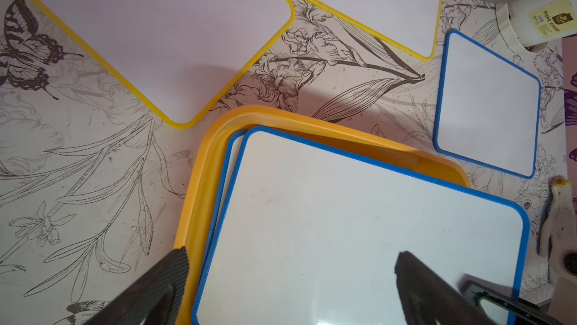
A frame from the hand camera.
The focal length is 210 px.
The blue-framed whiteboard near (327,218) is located 12.7 cm from the end effector's fingertips.
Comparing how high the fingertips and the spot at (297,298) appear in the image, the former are higher.
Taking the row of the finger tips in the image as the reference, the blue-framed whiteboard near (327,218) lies above it.
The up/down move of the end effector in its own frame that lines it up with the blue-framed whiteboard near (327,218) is 7.3 cm down.
